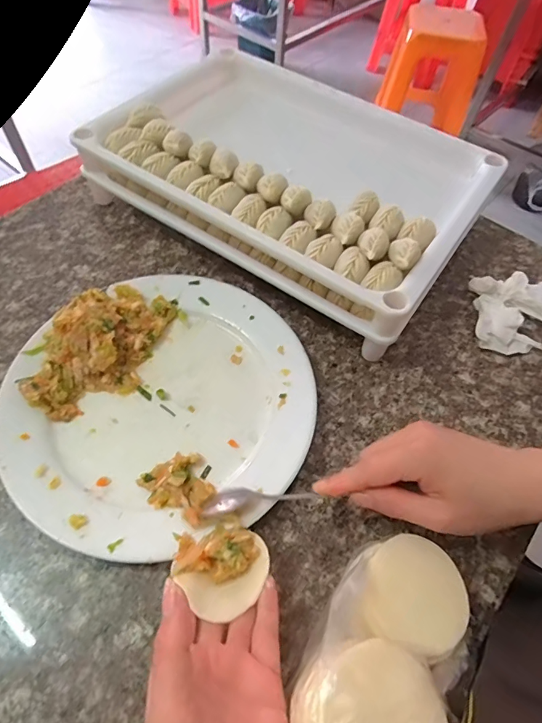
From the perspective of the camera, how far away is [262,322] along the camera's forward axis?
402mm

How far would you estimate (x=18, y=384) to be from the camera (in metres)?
0.344

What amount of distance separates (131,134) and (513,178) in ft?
5.200

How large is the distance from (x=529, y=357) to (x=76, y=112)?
226.0cm

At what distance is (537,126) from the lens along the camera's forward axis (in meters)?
1.999

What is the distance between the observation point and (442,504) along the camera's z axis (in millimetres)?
272

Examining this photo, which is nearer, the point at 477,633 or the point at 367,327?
the point at 477,633

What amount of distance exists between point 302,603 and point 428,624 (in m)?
0.083

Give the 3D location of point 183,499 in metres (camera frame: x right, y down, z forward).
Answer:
(-0.063, 0.100, 0.315)

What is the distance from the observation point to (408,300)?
0.349m

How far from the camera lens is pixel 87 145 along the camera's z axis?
0.434m

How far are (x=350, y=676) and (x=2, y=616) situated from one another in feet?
0.756

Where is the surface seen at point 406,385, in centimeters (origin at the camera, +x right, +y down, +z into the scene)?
(12.4, 2.2, 39.9)

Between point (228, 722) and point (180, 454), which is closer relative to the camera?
point (228, 722)

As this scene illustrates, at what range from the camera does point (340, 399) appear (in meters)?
0.389

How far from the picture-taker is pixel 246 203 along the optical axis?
403mm

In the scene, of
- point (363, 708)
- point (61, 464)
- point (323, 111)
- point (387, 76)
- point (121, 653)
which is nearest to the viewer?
point (363, 708)

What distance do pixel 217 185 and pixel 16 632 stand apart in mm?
392

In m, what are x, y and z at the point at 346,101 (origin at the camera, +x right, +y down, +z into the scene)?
(0.086, -0.298, 0.499)

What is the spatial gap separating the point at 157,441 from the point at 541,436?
32.7cm

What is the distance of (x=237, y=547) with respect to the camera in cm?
28.3

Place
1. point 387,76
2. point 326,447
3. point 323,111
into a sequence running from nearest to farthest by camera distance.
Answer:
1. point 326,447
2. point 323,111
3. point 387,76

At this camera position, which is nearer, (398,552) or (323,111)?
(398,552)
